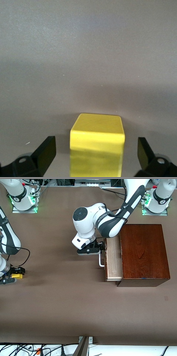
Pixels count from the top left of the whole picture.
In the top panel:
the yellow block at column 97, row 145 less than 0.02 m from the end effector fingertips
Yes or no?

no

